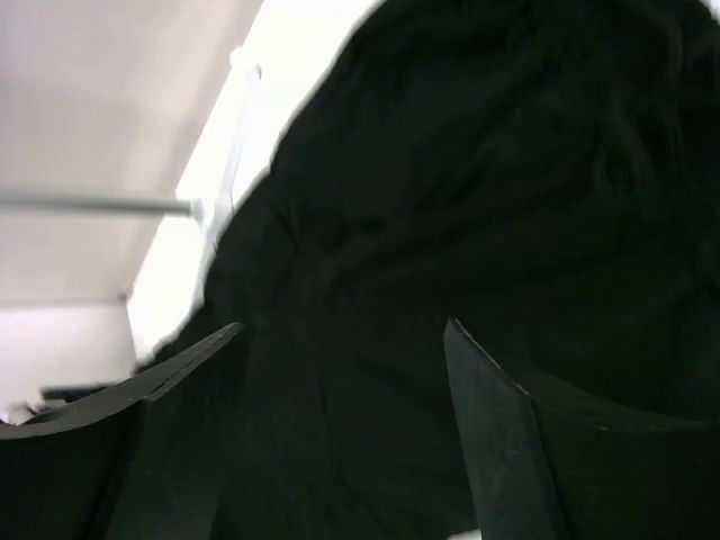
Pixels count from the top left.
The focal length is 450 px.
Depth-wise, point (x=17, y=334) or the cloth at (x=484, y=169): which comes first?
cloth at (x=484, y=169)
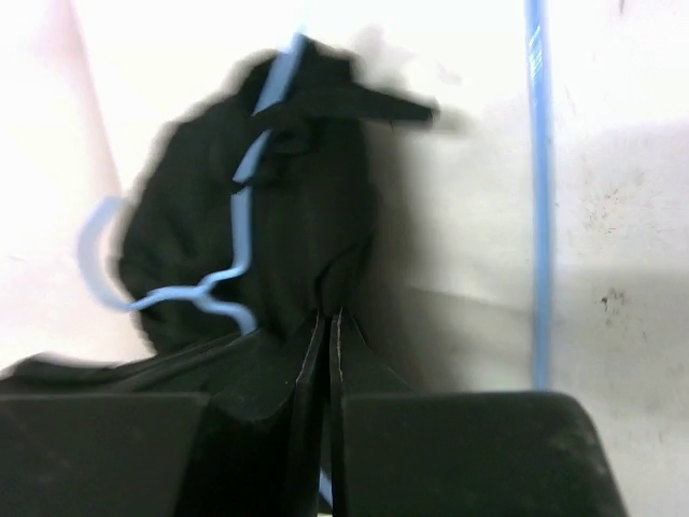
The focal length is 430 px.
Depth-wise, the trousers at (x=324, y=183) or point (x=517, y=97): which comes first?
point (x=517, y=97)
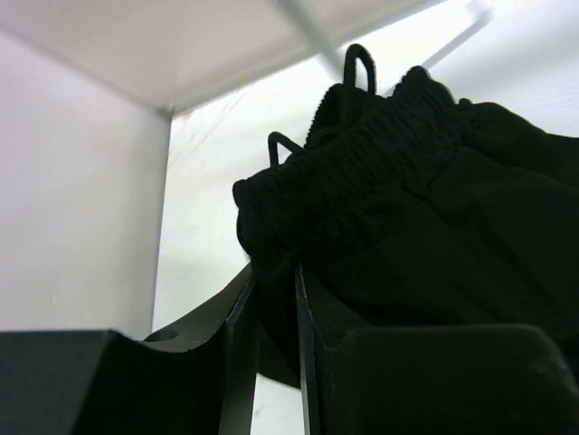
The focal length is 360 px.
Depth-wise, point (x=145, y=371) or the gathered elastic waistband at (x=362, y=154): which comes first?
point (x=145, y=371)
